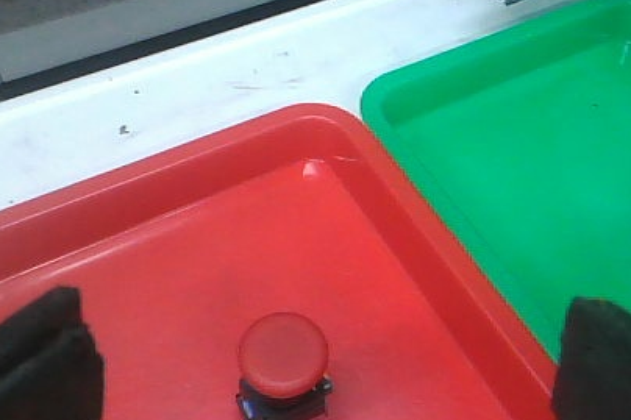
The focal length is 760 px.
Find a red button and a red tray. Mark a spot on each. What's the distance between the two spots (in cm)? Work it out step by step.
Red button: pixel (283, 350), depth: about 32.1 cm
Red tray: pixel (280, 213), depth: about 46.0 cm
Gap in the image plane: about 5.1 cm
Depth gap = 46.0 - 32.1 = 13.9 cm
Straight-line distance = sqrt(gap in the image plane^2 + depth gap^2) = sqrt(5.1^2 + 13.9^2) = 14.8 cm
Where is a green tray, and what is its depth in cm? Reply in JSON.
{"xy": [603, 155], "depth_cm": 50.1}
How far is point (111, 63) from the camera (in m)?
0.55
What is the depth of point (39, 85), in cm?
53.1
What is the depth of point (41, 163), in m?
0.48
